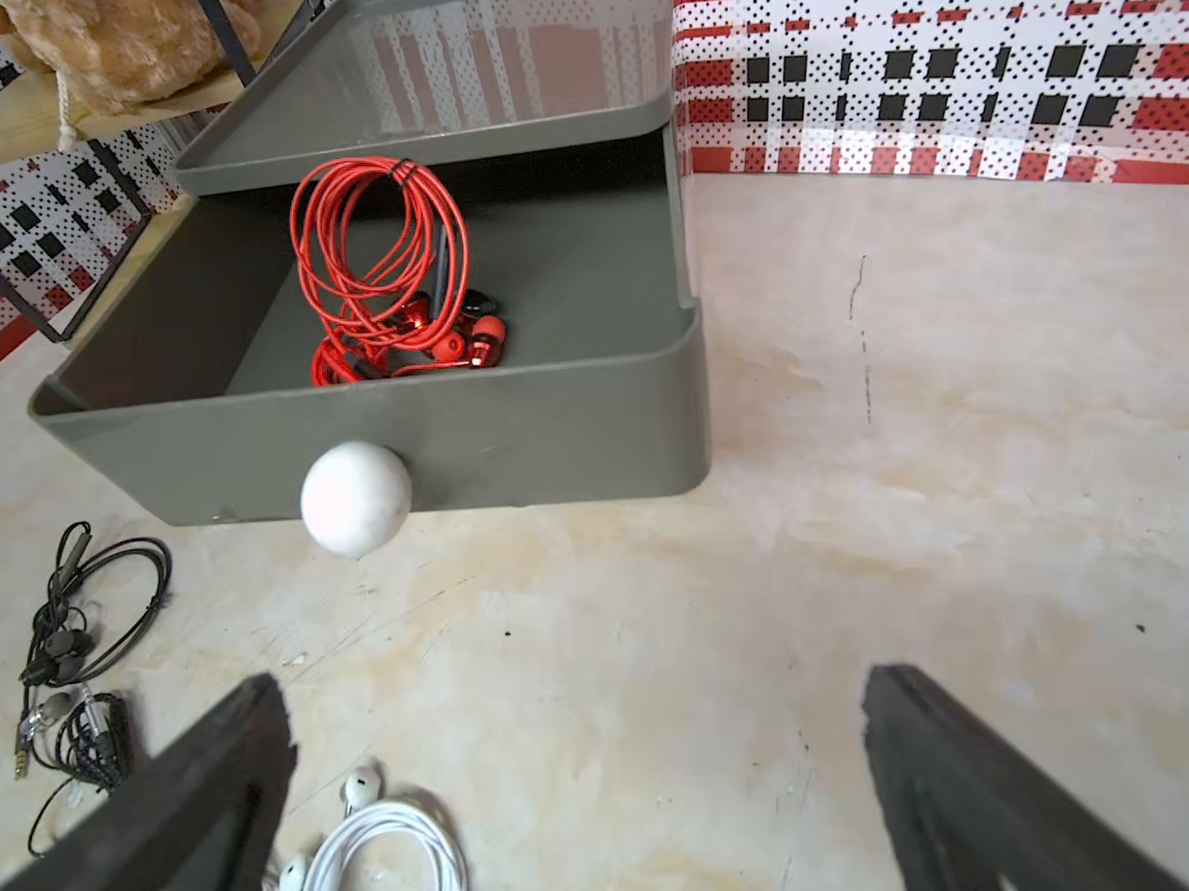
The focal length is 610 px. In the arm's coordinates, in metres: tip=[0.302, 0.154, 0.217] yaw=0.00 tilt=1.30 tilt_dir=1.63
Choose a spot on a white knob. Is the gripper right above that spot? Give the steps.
White knob: pixel (357, 501)
Going straight down, the gripper lands: below the picture
Gap right in the picture ≈ -0.063 m
Gap up in the picture ≈ 0.060 m
Picture right, in the arm's axes = (cos(yaw), sin(yaw)) = (cos(0.00), sin(0.00)) = (1.000, 0.000)
Picture up, in the arm's axes = (-sin(yaw), cos(yaw)) = (0.000, 1.000)
Move = gap right * picture right + gap up * picture up = -0.063 * (1.000, 0.000) + 0.060 * (0.000, 1.000) = (-0.063, 0.060) m
Goal = tip + move = (0.302, 0.154) + (-0.063, 0.060) = (0.239, 0.214) m
Length of the move = sqrt((-0.063)^2 + 0.060^2) = 0.087 m
Lined up (within 0.02 m)? 0.087 >= 0.02, so no
